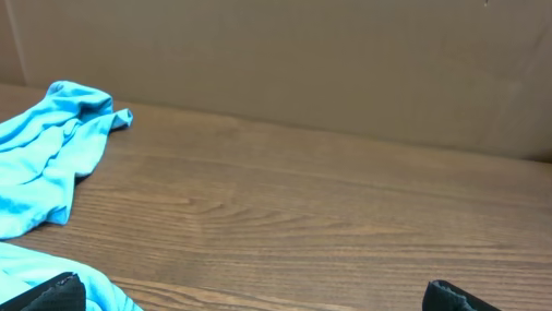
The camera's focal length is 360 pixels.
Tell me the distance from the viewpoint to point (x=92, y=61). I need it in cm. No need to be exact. 58
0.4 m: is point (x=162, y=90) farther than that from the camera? Yep.
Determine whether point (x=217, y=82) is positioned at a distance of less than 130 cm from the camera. Yep.
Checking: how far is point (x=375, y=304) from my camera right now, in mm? 311
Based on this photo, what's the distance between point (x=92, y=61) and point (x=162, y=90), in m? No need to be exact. 0.12
